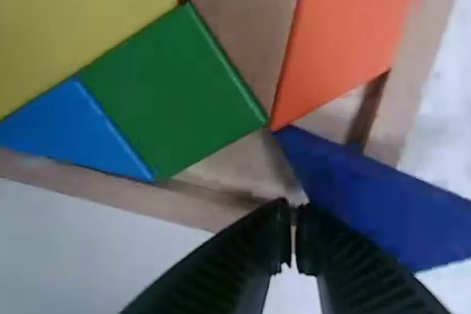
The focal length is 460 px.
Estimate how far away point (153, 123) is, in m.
0.135
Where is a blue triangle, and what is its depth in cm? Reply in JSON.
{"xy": [61, 126], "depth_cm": 13.6}
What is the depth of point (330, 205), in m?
0.130
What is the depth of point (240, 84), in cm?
13.0
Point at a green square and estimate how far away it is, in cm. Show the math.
Pixel: (169, 86)
Opposite edges: (131, 36), (211, 153)
Size in the image = √((211 - 131)² + (153 - 36)²) = 142 px
Physical size ≈ 3.9 cm
Depth = focal length · physical size / size in the image = 460 · 3.9 / 142 = 12.6 cm
